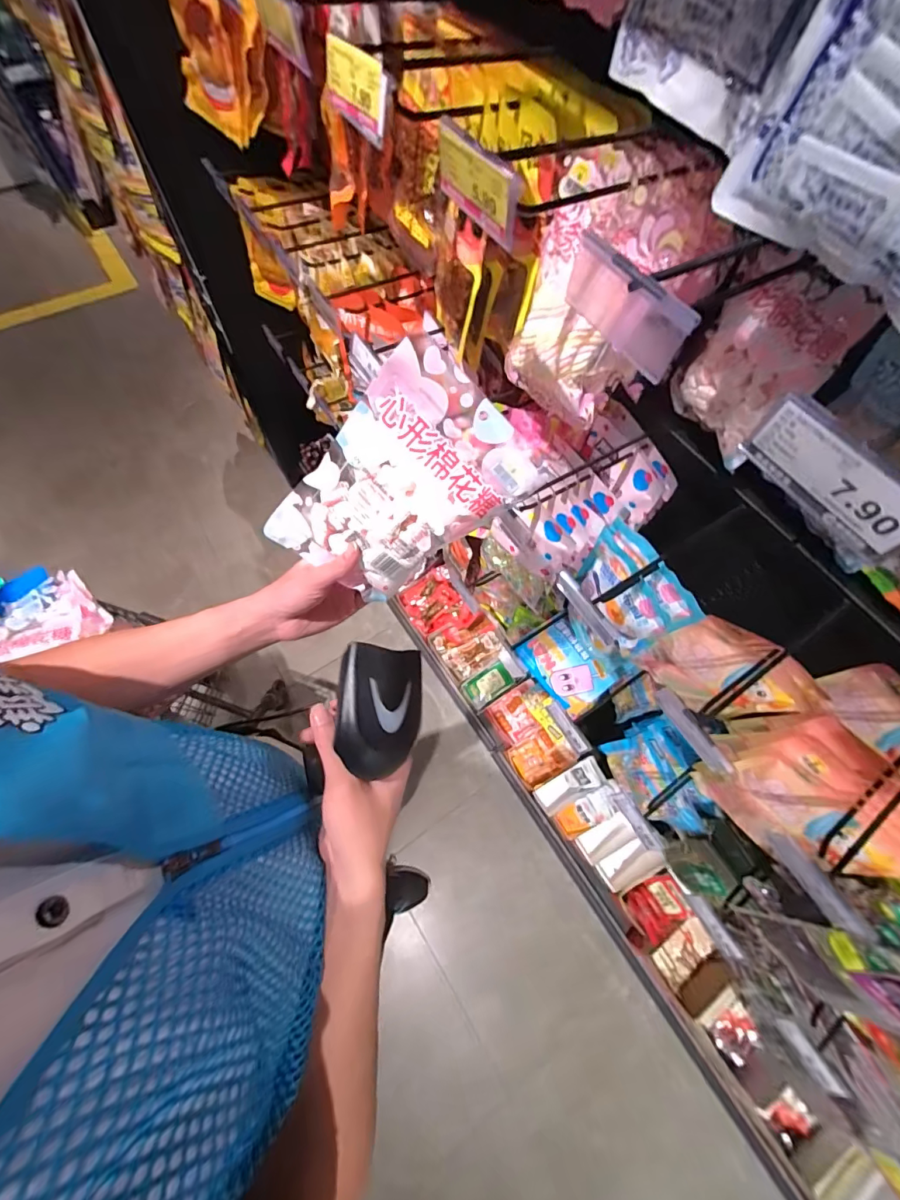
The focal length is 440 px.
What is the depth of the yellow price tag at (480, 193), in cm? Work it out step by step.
Opposite edges: (441, 120), (511, 251)
True size ≈ 11.3 cm
Size in the image = sqrt((511 - 441)^2 + (251 - 120)^2) = 149 px
Depth = focal length * true size / size in the image = 440 * 11.3 / 149 = 33.4 cm
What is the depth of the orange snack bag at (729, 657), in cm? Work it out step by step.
Opposite edges: (663, 636), (816, 712)
True size ≈ 24.5 cm
Size in the image = sqrt((816 - 663)^2 + (712 - 636)^2) = 171 px
Depth = focal length * true size / size in the image = 440 * 24.5 / 171 = 63.0 cm
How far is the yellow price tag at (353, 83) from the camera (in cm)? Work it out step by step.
Opposite edges: (328, 33), (380, 147)
True size ≈ 10.7 cm
Size in the image = sqrt((380 - 328)^2 + (147 - 33)^2) = 125 px
Depth = focal length * true size / size in the image = 440 * 10.7 / 125 = 37.7 cm
